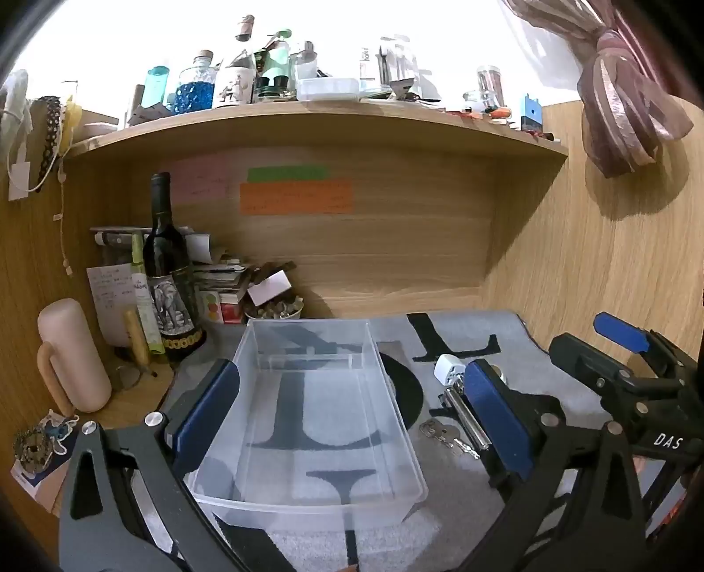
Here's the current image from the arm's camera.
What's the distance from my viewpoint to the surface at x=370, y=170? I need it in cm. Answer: 47.6 centimeters
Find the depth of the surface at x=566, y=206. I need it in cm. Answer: 32.3 centimeters
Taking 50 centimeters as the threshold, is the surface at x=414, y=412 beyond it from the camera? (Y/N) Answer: N
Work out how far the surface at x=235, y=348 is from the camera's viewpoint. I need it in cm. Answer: 39.4 centimeters
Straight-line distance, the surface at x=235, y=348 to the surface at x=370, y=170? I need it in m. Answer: 0.393 meters
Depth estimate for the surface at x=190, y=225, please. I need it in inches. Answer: 17.9 inches
